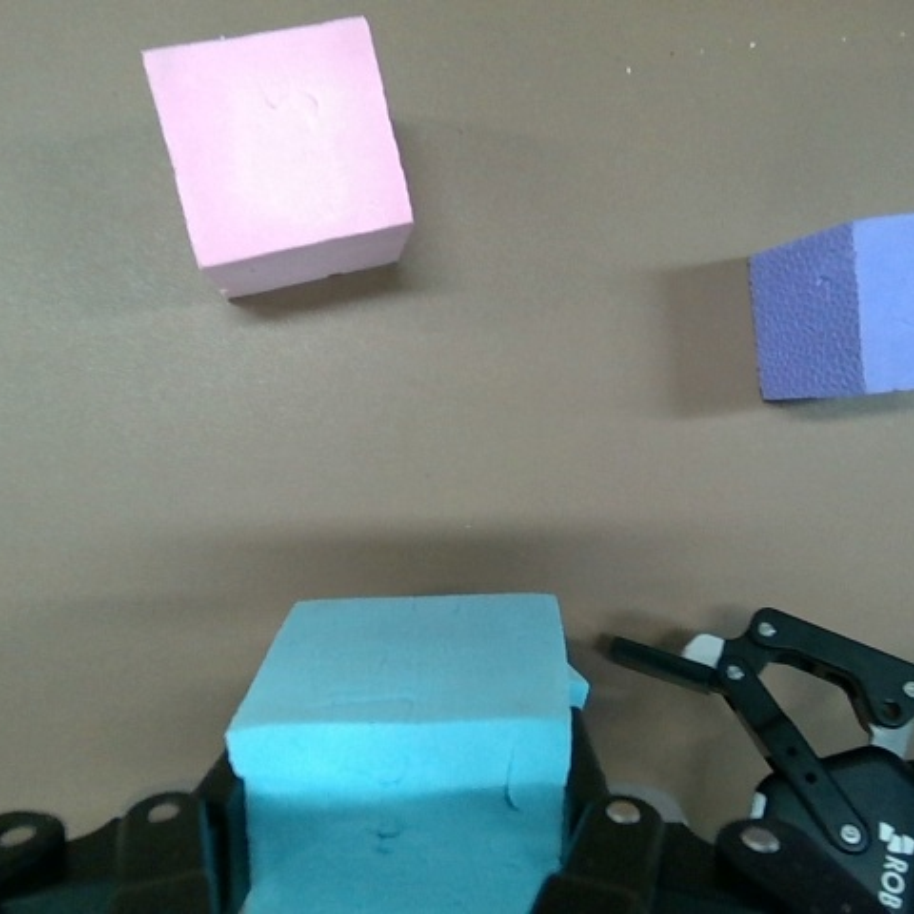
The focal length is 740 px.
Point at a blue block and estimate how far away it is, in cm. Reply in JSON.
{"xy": [886, 303], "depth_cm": 23.9}
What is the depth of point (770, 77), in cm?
28.9
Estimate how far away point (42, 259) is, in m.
0.24
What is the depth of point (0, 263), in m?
0.24
